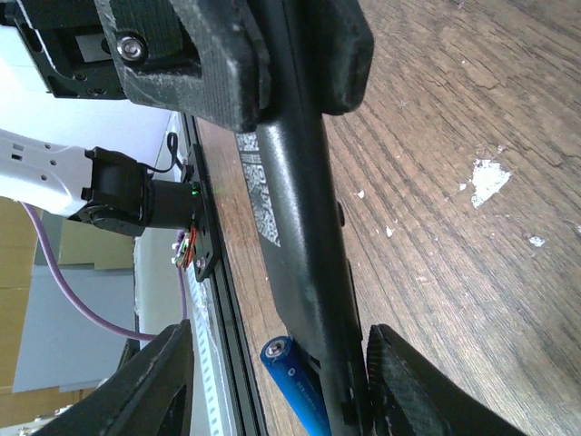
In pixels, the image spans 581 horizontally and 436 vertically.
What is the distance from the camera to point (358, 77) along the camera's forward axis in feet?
0.21

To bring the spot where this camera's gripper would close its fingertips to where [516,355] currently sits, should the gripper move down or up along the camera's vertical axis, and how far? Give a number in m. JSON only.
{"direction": "down", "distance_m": 0.019}

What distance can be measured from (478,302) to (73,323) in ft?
11.60

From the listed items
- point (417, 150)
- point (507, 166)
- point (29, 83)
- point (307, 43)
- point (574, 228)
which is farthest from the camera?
point (29, 83)

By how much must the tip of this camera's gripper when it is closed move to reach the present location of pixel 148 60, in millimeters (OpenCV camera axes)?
(-42, -80, 7)

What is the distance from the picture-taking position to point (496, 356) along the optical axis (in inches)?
5.61

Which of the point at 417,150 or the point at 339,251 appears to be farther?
the point at 417,150

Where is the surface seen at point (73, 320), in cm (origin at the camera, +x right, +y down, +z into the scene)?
(-185.3, 87.8, 301.3)

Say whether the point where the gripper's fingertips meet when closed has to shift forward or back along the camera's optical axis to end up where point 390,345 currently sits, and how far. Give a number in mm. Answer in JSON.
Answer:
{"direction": "back", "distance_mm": 20}

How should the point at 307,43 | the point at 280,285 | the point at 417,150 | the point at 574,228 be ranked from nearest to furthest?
the point at 307,43, the point at 280,285, the point at 574,228, the point at 417,150

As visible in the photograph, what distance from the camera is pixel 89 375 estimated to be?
9.102 ft

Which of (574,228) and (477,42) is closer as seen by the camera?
(574,228)

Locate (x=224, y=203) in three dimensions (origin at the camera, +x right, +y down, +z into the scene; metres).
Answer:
(-0.075, -0.017, 0.413)

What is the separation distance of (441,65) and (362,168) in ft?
0.23

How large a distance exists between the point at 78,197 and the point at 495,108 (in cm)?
37.1

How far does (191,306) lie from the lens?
1.577ft

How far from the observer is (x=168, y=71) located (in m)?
0.09

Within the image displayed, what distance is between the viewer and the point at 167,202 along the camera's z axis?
0.43m

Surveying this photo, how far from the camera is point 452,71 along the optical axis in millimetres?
170

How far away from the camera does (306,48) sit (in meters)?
0.06

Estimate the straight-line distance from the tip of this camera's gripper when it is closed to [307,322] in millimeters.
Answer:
18

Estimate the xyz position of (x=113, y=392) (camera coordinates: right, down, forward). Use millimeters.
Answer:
(-30, 30, 60)

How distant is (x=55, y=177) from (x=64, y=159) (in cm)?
2.1

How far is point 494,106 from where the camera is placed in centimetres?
15.1

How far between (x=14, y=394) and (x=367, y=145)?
3.52 m

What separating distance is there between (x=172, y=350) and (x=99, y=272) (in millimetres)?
3780

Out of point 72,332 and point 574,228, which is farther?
point 72,332
